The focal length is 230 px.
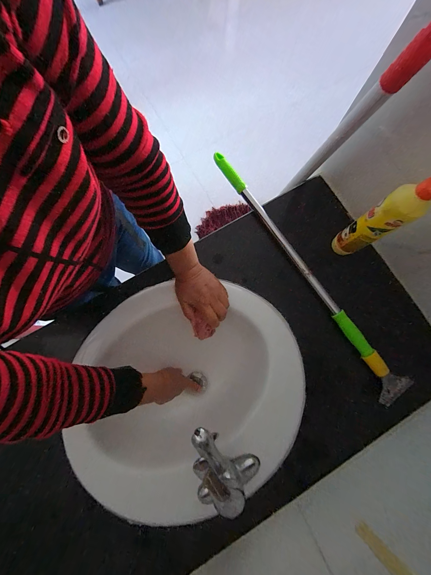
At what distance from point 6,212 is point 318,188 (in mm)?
589

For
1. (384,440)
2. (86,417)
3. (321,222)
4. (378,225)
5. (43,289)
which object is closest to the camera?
(43,289)

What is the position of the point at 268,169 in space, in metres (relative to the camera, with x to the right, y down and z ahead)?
(0.454, -1.010, 2.010)

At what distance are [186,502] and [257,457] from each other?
5.95 inches

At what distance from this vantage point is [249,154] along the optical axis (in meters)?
2.07

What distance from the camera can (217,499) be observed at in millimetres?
368

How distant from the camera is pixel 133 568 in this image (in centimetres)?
44.9

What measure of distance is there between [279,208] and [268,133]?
175.1 cm

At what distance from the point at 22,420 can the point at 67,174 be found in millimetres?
284

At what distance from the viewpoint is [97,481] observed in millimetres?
442

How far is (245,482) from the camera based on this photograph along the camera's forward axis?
420 millimetres

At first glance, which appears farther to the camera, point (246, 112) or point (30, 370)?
point (246, 112)

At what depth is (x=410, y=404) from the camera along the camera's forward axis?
1.510ft

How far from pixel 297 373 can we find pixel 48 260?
1.538 feet

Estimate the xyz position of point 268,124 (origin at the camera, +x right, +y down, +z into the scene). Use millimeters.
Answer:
(438, -1349, 1951)

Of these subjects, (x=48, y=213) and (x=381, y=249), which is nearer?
(x=48, y=213)

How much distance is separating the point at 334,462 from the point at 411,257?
1.416 ft

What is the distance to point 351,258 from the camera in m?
0.55

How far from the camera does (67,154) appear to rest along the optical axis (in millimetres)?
198

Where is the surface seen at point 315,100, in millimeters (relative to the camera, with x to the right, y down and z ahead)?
(731, -1371, 1720)

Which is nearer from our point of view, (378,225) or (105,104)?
(105,104)

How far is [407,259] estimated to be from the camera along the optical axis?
48.1 cm

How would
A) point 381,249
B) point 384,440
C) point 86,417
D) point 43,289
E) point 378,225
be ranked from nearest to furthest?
point 43,289 < point 86,417 < point 378,225 < point 384,440 < point 381,249
